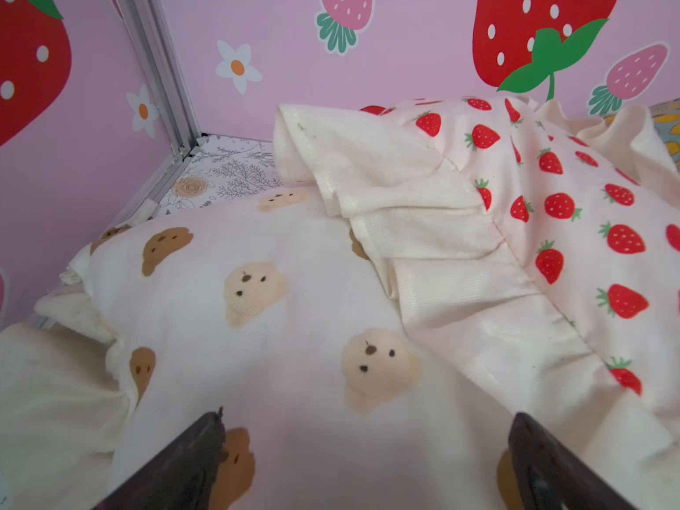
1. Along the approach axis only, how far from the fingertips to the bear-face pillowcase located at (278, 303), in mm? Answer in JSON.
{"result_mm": 76}
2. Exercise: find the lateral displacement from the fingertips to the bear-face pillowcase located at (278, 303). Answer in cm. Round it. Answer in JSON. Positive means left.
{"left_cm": 5}
